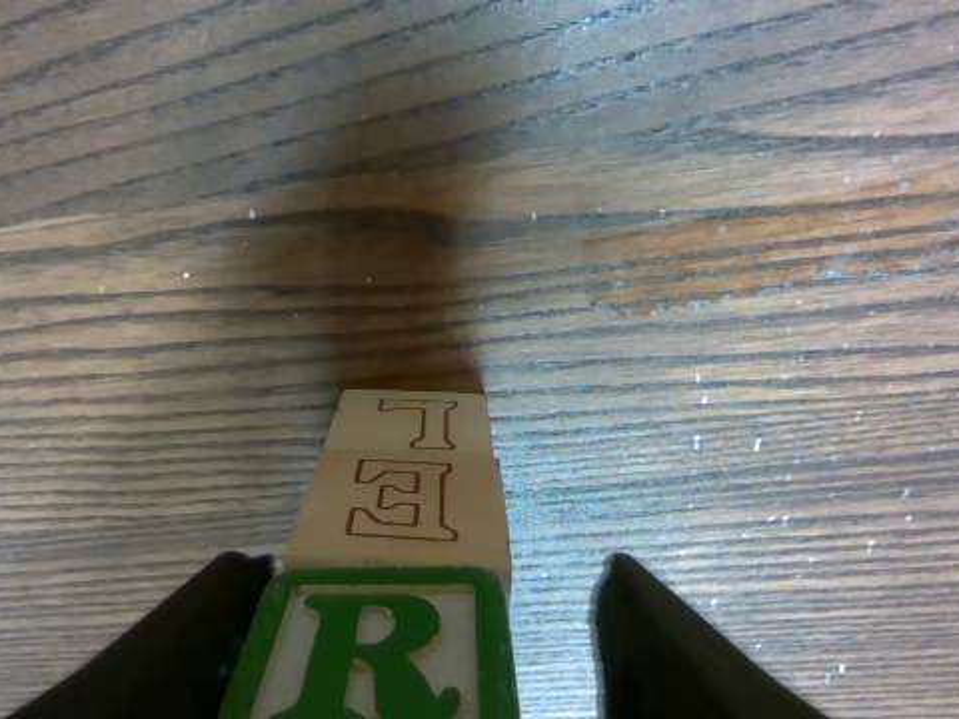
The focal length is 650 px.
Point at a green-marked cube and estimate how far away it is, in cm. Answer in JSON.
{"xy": [380, 642], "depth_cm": 7.1}
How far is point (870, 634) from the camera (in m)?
0.156
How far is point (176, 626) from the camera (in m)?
0.070
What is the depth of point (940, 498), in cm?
14.1
